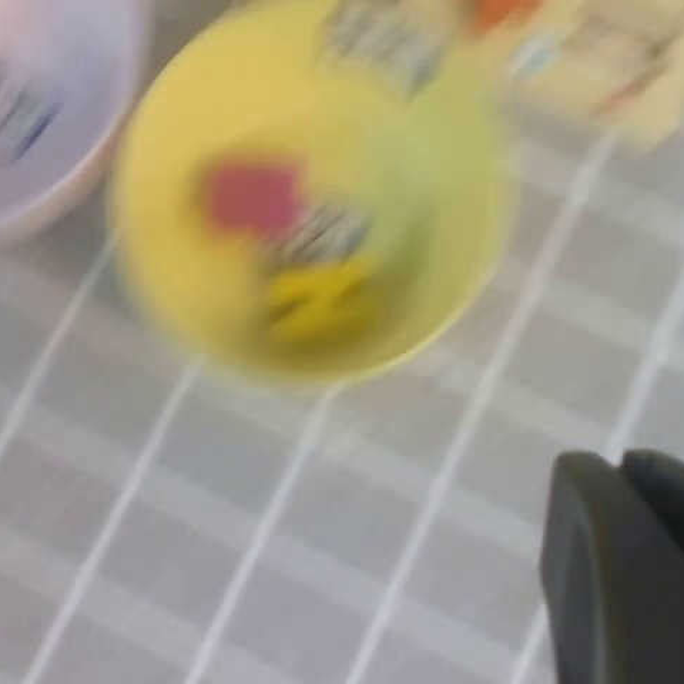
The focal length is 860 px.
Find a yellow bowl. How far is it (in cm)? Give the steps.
Location: (265, 86)
Edge pixels: (129, 130), (495, 262)
Size in the image = √((495 − 129)² + (262 − 130)²) = 389 px
True size ≈ 12.4 cm
Depth = focal length × true size ÷ size in the image = 860 × 12.4 ÷ 389 = 27.4 cm
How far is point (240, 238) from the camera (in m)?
0.31
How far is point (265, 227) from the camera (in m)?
0.31
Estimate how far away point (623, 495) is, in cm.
9.9
